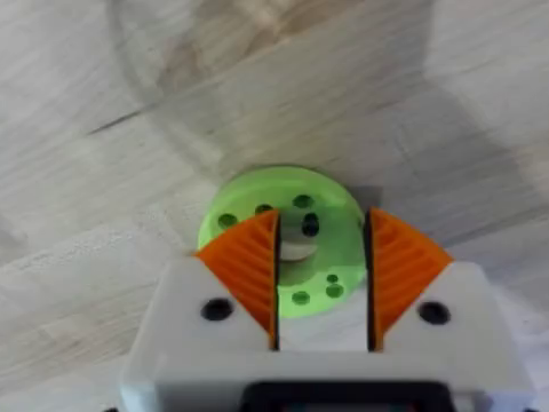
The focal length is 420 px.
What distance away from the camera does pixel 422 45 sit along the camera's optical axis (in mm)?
174

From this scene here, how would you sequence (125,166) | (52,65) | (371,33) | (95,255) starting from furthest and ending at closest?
(95,255) → (125,166) → (52,65) → (371,33)

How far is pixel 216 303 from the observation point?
0.127 metres

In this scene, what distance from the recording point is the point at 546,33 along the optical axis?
0.166 metres

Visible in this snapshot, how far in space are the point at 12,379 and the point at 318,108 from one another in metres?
0.294

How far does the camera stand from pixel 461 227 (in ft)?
0.716

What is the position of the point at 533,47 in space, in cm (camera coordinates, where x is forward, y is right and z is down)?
(16.9, 11.1, -6.8)

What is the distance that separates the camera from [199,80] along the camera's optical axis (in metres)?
0.192

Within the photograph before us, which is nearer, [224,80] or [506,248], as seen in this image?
[224,80]

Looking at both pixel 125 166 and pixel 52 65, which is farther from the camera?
pixel 125 166

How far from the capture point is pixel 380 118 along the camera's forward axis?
192 millimetres

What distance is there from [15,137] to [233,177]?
107 mm

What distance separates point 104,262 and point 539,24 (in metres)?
0.252

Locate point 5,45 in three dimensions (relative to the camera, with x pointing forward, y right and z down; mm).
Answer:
(194, -117, -70)

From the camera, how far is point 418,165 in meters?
0.202

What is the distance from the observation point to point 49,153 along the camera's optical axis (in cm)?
22.0

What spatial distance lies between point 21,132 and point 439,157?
0.671 feet

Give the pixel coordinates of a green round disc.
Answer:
(286, 234)
